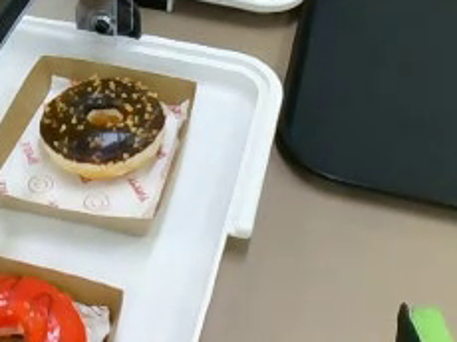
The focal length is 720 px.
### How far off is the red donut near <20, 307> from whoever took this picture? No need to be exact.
Around 0.40 m.

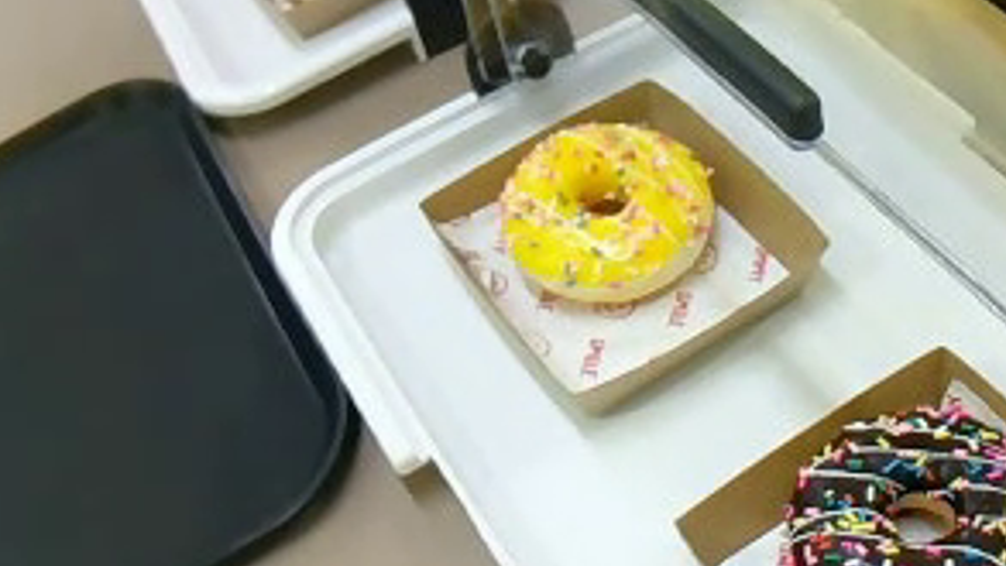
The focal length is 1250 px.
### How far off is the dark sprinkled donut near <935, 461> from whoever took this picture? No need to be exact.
Around 0.46 m.

